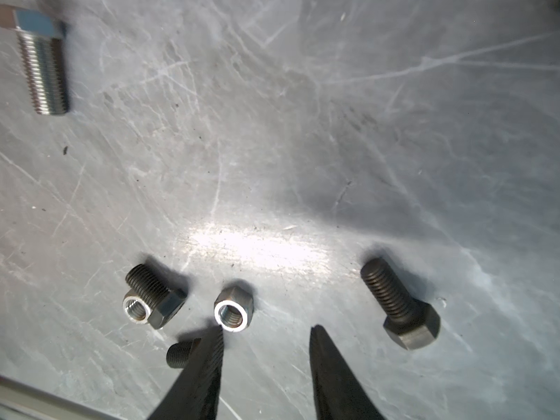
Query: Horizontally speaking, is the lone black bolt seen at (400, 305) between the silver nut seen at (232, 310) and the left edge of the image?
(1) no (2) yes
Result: (1) no
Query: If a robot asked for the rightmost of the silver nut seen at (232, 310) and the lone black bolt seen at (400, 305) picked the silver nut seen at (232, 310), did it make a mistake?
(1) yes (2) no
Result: (1) yes
